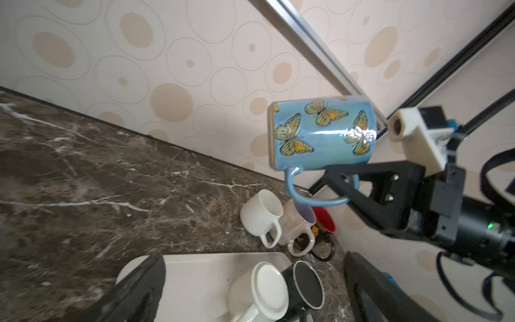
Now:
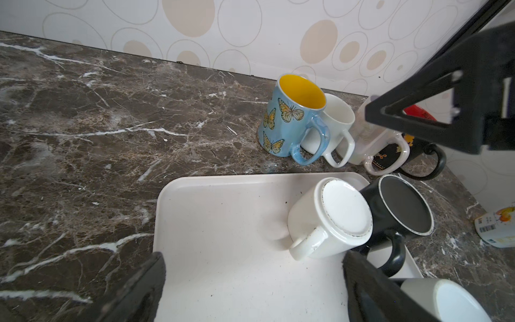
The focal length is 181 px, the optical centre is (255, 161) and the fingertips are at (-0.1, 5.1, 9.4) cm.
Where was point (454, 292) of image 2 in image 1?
out of view
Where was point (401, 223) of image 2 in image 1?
[305, 301]
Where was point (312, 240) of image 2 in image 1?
[247, 316]
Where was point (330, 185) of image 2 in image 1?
[263, 269]
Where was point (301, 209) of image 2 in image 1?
[239, 288]
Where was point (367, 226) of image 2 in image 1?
[285, 302]
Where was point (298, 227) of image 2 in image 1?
[237, 305]
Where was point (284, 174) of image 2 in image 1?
[229, 253]
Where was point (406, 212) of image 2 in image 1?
[309, 292]
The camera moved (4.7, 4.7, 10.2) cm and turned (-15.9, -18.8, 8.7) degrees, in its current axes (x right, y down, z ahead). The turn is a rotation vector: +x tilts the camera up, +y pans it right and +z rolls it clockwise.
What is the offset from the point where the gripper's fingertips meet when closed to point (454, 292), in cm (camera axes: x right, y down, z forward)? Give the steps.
Same point in image 1: out of view, so can't triangulate
Depth by eye: about 17.4 cm
Right of the camera: about 19.3 cm
Down from the camera: about 11.9 cm
Offset = (right, down, depth) - fingertips = (19.3, 11.9, 17.4) - (-0.1, 5.1, 9.4) = (19.4, 6.8, 8.0) cm
Between the fingers? no
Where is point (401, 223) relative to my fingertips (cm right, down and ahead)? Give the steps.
Same point in image 1: (305, 301)
Lens distortion: small, but non-square pixels can throw off triangulation
Depth by eye: about 21.2 cm
Right of the camera: about 17.3 cm
Down from the camera: about 6.9 cm
Offset = (right, down, depth) - fingertips = (17.3, 6.9, 21.2) - (-0.1, 5.1, 9.4) = (17.4, 1.8, 11.8) cm
Between the fingers? no
